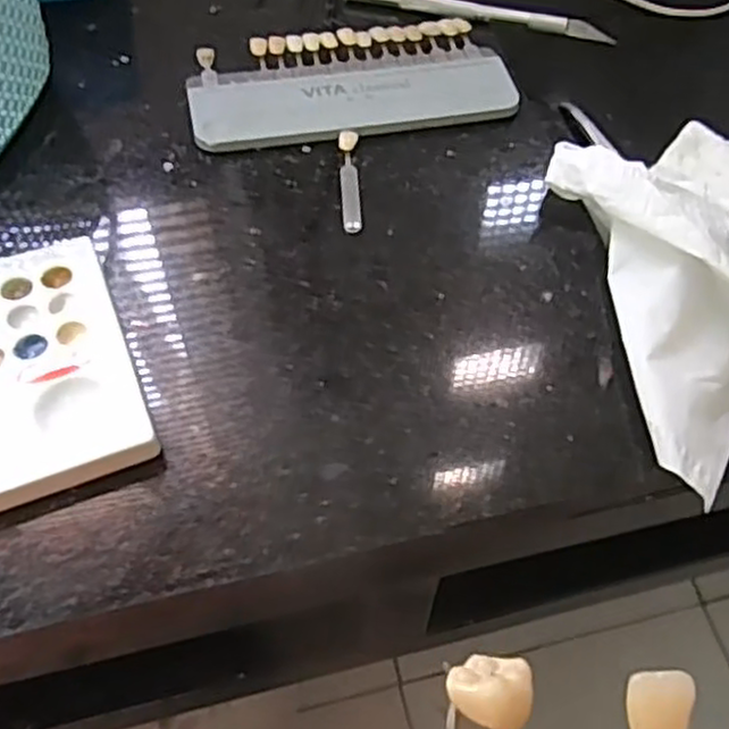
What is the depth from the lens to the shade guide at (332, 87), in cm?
37.7
